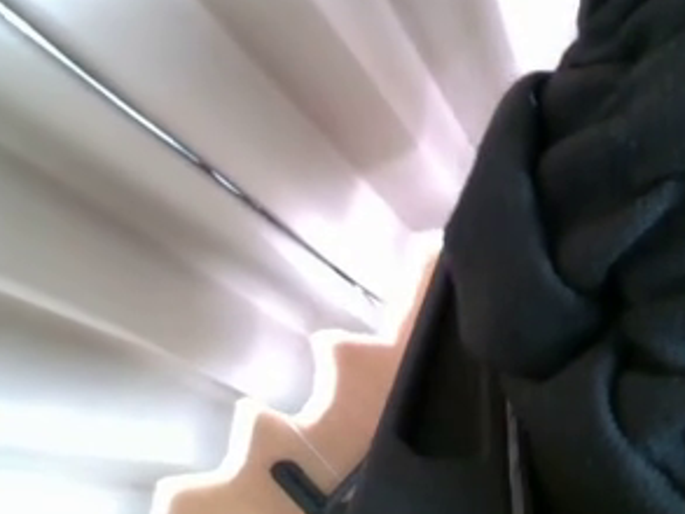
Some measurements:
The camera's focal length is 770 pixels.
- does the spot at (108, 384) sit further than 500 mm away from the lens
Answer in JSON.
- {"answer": true}
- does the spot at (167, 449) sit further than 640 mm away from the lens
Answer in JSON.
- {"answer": true}
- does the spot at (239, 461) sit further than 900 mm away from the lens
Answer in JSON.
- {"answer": true}
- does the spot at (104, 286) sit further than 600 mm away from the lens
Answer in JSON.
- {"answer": true}
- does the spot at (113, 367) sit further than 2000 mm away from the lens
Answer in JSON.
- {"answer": false}
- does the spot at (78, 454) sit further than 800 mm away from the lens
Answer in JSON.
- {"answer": true}
